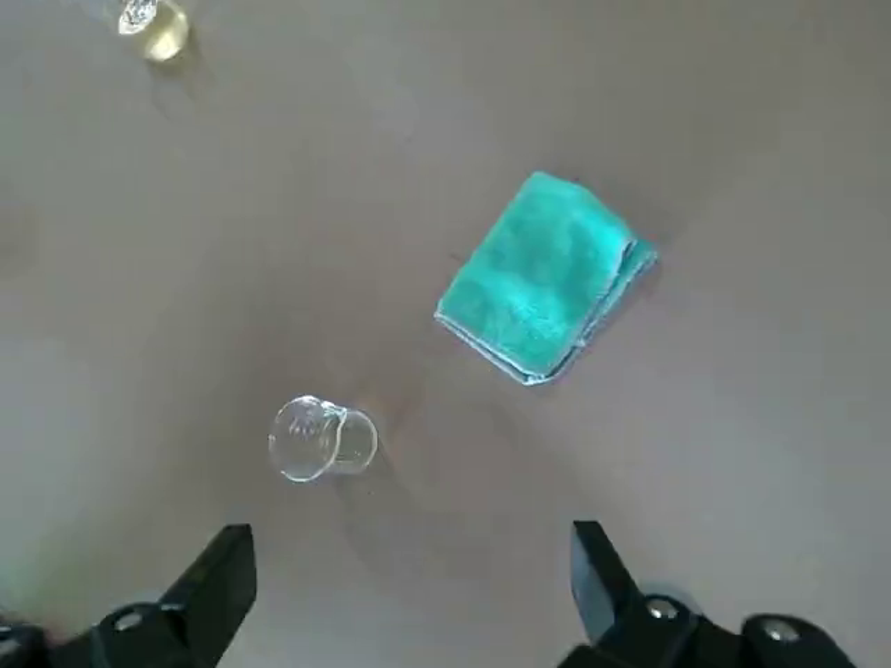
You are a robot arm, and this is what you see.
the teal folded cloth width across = 4.5 in
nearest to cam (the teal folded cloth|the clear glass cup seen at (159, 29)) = The teal folded cloth
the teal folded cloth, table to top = 1.2 in
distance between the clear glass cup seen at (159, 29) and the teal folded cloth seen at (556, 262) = 20.6 in
